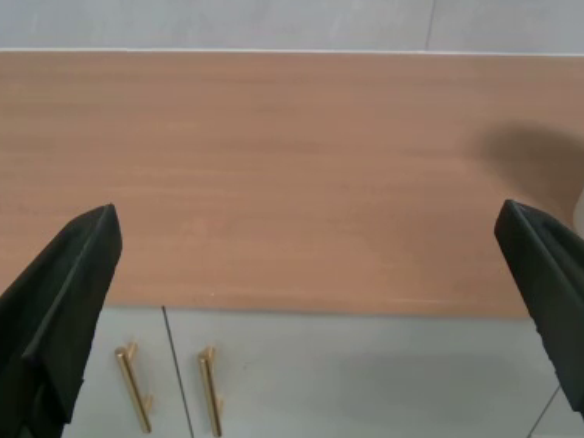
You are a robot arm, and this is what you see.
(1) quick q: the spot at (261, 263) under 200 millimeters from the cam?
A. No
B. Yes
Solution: A
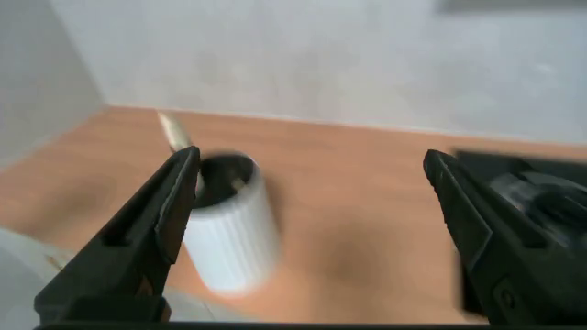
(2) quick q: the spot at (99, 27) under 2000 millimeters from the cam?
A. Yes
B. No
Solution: A
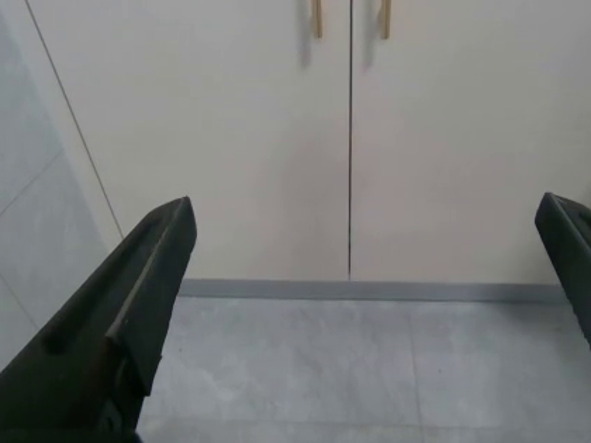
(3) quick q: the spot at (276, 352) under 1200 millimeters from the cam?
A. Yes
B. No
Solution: A
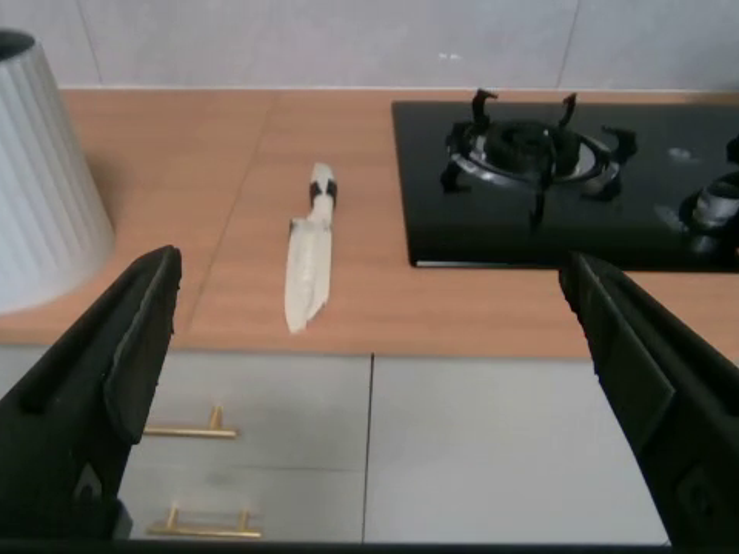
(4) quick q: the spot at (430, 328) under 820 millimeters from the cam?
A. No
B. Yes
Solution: B
